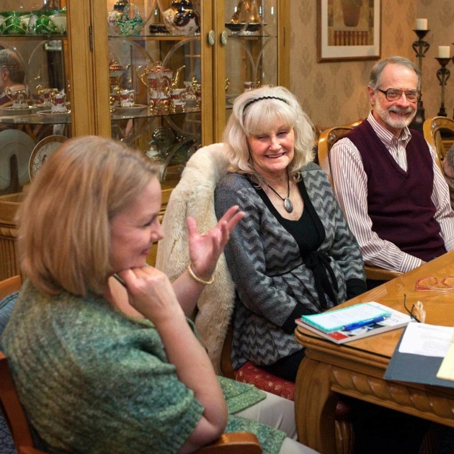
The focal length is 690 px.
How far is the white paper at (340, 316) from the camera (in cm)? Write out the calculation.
Edges: (311, 326), (386, 310)
Physical span across the line of sight ≈ 17.9 cm
Span in the image = √((386 - 311)² + (326 - 310)²) = 77 px
Distance = focal length · physical span / span in the image = 690 · 17.9 / 77 = 160.4 cm
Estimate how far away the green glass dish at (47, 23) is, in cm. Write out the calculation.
Edges: (28, 23), (66, 23)
Physical span across the line of sight ≈ 14.8 cm
Span in the image = 66 - 28 = 38 px
Distance = focal length · physical span / span in the image = 690 · 14.8 / 38 = 268.7 cm
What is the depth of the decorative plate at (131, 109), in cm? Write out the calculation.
Edges: (111, 109), (145, 109)
Physical span across the line of sight ≈ 14.6 cm
Span in the image = 145 - 111 = 34 px
Distance = focal length · physical span / span in the image = 690 · 14.6 / 34 = 296.3 cm
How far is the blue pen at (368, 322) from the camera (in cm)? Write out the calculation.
Edges: (341, 330), (389, 316)
Physical span across the line of sight ≈ 11.3 cm
Span in the image = √((389 - 341)² + (330 - 316)²) = 50 px
Distance = focal length · physical span / span in the image = 690 · 11.3 / 50 = 155.9 cm
